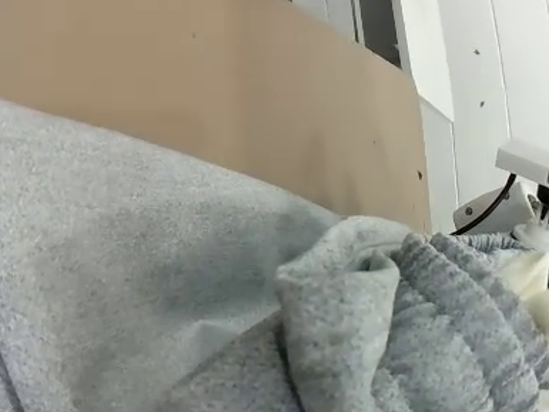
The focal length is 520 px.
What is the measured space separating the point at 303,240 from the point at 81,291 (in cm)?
16.3

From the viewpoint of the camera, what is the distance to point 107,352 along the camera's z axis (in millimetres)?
142

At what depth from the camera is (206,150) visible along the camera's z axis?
0.214m

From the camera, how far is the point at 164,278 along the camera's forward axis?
0.579 ft

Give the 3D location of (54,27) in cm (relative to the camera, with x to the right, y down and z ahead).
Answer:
(-6.8, -5.6, 14.3)

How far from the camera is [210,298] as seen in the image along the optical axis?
0.201 meters

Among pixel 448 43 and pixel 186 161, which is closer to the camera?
pixel 186 161

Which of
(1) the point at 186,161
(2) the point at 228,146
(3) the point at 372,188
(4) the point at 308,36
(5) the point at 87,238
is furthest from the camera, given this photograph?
(3) the point at 372,188

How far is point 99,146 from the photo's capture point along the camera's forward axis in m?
0.152

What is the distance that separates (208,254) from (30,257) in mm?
96

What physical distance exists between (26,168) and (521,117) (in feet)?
5.431

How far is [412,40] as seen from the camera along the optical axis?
767mm

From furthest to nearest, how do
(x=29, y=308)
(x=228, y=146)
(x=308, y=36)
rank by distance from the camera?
(x=308, y=36), (x=228, y=146), (x=29, y=308)

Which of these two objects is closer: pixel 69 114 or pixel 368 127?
pixel 69 114

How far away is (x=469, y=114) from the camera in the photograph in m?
1.567

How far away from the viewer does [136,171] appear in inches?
6.69

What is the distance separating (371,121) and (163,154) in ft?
1.000

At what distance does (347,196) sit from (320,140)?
6.2cm

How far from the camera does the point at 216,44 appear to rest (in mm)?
228

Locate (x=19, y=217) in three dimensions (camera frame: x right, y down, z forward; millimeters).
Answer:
(-61, 2, 112)

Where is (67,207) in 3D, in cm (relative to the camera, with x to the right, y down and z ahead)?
(-5.7, 0.0, 13.5)

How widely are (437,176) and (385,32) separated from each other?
95.3 cm

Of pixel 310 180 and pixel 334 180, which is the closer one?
pixel 310 180
